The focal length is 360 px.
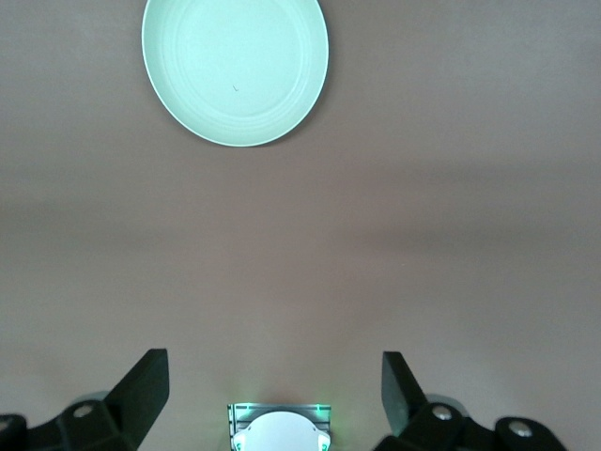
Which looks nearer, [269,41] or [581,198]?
[269,41]

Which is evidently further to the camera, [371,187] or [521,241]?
[521,241]

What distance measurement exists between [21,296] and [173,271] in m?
0.263

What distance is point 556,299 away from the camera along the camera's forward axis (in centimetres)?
60.5

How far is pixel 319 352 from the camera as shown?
643mm

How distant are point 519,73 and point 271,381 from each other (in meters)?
0.627

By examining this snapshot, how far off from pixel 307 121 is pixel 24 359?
0.648 m

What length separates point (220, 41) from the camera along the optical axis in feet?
1.492

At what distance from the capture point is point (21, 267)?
1.886ft

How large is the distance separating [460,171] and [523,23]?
19.6 centimetres

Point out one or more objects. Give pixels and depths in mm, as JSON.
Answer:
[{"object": "green plate", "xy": [236, 70], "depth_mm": 467}]

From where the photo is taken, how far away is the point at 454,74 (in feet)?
1.554

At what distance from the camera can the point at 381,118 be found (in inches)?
19.45

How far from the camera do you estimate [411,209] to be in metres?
0.543

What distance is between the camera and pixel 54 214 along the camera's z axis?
0.542m

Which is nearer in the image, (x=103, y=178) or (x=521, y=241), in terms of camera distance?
(x=103, y=178)

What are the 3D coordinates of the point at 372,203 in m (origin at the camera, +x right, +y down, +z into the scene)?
(0.103, -0.035, 0.540)

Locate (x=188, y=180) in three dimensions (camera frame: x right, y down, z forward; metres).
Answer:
(-0.166, -0.067, 0.524)
